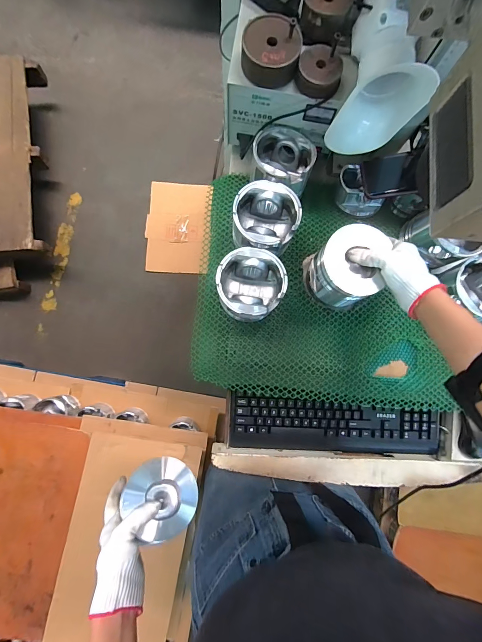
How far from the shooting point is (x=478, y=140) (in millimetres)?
179

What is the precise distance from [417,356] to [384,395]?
98mm

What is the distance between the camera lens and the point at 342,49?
0.489 metres

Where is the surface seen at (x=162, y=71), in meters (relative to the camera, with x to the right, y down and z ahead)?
(-0.401, -1.273, 1.531)

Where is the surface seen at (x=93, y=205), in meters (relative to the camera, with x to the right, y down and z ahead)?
(-0.671, -0.525, 1.371)

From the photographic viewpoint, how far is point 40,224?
1.290m

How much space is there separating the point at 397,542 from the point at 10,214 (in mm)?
1883

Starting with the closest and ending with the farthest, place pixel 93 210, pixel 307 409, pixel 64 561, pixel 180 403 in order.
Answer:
pixel 307 409, pixel 64 561, pixel 180 403, pixel 93 210

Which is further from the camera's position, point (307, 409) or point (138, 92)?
point (138, 92)

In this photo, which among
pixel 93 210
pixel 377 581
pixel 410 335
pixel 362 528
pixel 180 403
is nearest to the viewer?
pixel 377 581

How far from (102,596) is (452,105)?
1.935 feet

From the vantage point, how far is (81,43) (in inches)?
58.00

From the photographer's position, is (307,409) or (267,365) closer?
(267,365)

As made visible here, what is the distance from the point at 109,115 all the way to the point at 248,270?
1.512m

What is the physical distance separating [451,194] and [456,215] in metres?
0.017

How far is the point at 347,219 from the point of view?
1.962 ft

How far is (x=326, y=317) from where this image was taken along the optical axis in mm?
566

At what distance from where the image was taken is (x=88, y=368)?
1.330m

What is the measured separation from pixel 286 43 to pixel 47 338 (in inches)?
52.64

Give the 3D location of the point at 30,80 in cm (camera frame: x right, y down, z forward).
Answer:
(-90.8, -104.0, 129.6)

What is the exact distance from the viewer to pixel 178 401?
105.7 centimetres

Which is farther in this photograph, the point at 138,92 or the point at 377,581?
the point at 138,92

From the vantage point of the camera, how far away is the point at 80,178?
1392mm
